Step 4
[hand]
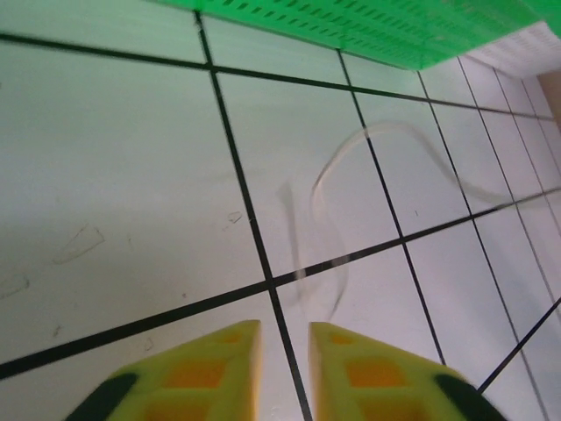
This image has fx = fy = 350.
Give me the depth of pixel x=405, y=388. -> The z-distance from the camera to pixel x=405, y=388 is 6 cm.
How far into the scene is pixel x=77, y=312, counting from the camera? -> Relative to the camera, pixel x=77, y=312 sits at a depth of 10 cm.
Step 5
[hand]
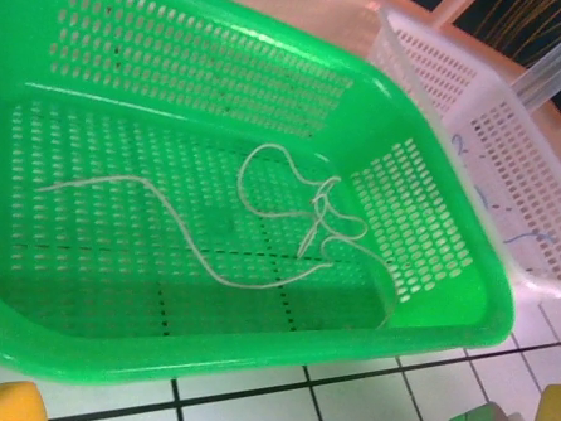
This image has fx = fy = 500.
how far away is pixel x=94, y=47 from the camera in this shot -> The scene depth at pixel x=94, y=47 is 34 cm.
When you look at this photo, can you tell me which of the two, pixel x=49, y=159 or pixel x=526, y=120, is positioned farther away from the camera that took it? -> Comparing pixel x=526, y=120 and pixel x=49, y=159, the more distant object is pixel x=526, y=120.
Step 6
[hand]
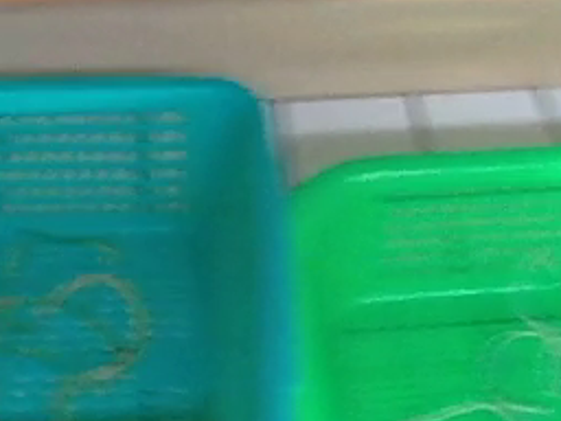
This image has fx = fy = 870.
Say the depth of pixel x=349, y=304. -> Seen from the camera, pixel x=349, y=304 lies at a depth of 52 cm.
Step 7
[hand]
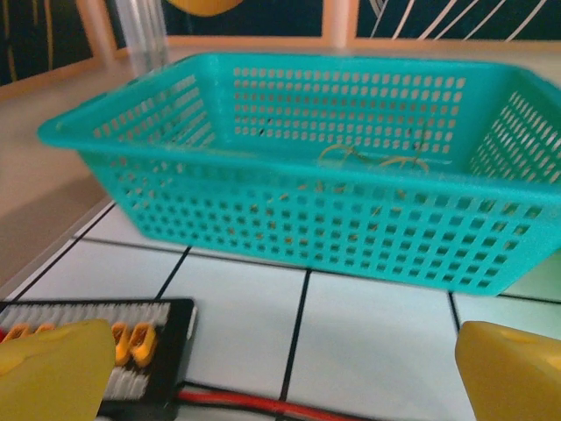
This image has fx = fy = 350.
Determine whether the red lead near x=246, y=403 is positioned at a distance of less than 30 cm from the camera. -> yep
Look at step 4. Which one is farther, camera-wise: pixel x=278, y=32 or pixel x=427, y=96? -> Of pixel x=278, y=32 and pixel x=427, y=96, the one sitting further away is pixel x=427, y=96.
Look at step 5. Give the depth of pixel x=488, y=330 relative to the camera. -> Looking through the camera, pixel x=488, y=330 is about 33 cm away.
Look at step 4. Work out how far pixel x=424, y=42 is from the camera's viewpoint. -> The z-distance from the camera to pixel x=424, y=42 is 22 cm.
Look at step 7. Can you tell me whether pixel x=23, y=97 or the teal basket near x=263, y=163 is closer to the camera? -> Comparing pixel x=23, y=97 with the teal basket near x=263, y=163, the nearer to the camera is the teal basket near x=263, y=163.
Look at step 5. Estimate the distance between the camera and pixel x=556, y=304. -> From the look of it, pixel x=556, y=304 is 64 cm from the camera.
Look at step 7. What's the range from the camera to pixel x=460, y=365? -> Pixel x=460, y=365 is at a depth of 9 cm.
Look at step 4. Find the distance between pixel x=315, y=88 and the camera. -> Seen from the camera, pixel x=315, y=88 lies at a depth of 20 cm.
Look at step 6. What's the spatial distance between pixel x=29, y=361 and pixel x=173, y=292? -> The vector from pixel x=29, y=361 to pixel x=173, y=292 has a length of 9 cm.
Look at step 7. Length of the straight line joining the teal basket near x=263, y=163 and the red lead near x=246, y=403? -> Going straight from the teal basket near x=263, y=163 to the red lead near x=246, y=403 covers 12 cm.
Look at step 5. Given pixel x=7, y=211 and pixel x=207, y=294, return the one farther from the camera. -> Ranking pixel x=7, y=211 and pixel x=207, y=294 by depth, the farther comes out as pixel x=207, y=294.
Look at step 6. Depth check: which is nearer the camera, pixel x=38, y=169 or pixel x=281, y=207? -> Looking at pixel x=38, y=169 and pixel x=281, y=207, the camera sits closer to pixel x=281, y=207.
